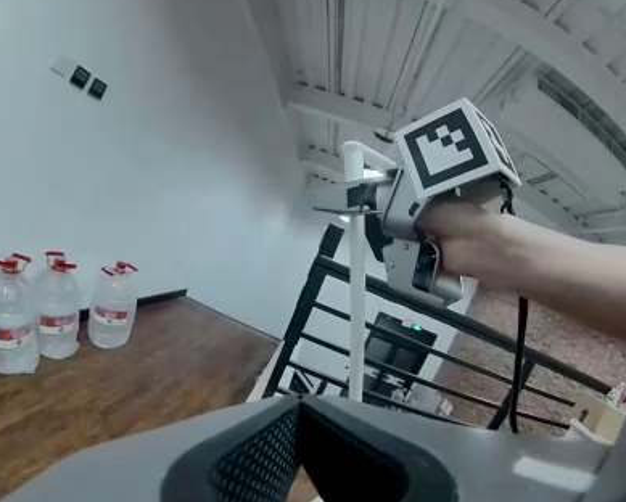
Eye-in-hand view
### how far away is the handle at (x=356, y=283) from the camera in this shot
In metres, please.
0.310 metres

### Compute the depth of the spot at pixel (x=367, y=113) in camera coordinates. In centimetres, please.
286.9 centimetres

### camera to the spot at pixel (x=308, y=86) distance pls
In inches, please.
115.5 inches

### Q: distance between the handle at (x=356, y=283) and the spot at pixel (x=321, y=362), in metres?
6.587 metres

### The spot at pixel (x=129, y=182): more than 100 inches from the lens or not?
Nope

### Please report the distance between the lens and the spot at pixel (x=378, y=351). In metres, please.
6.654 metres

